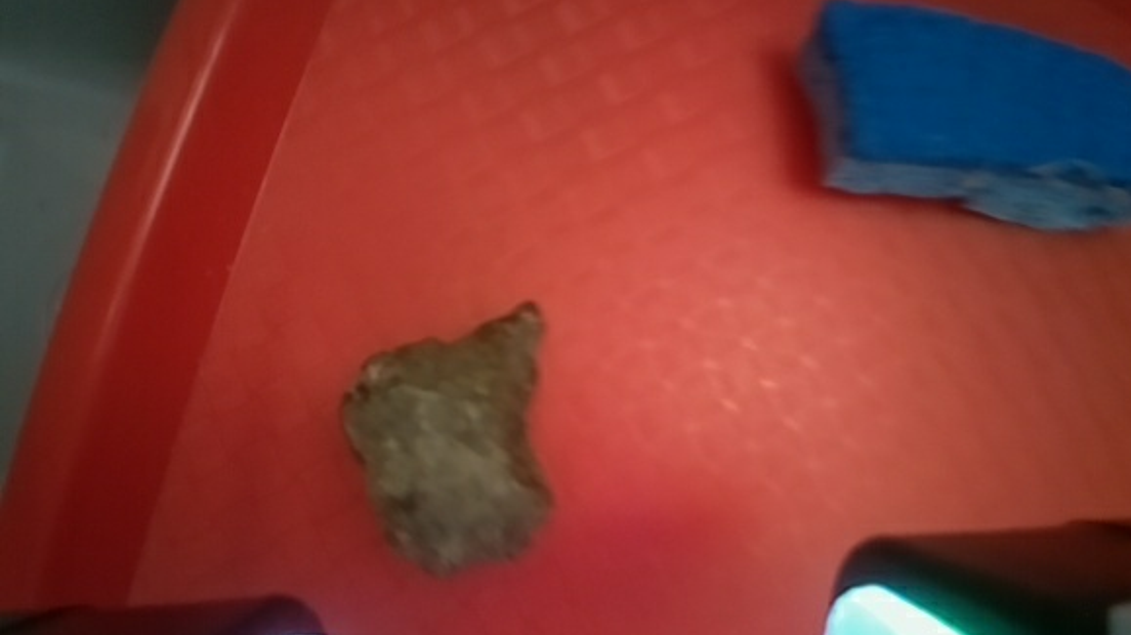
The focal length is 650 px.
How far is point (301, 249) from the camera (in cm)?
10.8
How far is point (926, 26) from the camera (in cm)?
10.4
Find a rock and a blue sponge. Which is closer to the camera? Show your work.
Rock: at (452, 442), depth ≈ 8.2 cm
Blue sponge: at (985, 120), depth ≈ 10.3 cm
Compare the depths: 8.2 < 10.3
Closer: rock
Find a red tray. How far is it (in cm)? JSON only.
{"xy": [645, 77], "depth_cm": 11.5}
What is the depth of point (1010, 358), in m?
0.119
